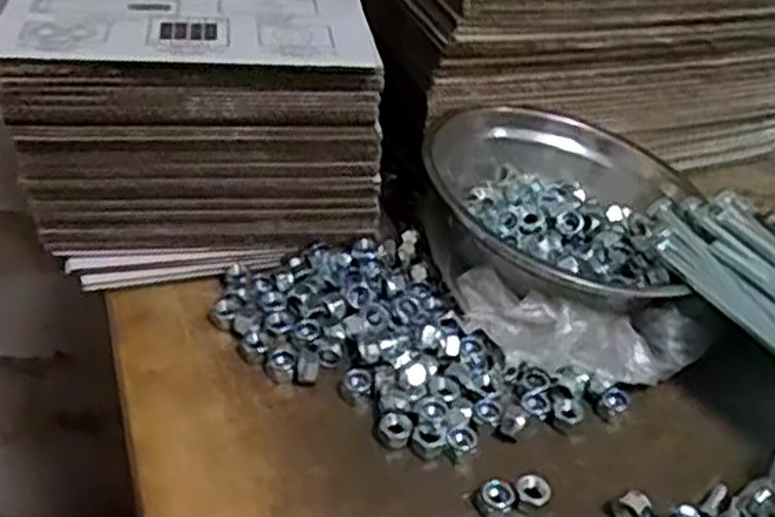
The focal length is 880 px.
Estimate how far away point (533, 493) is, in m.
0.46
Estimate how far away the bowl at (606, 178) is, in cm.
59.9
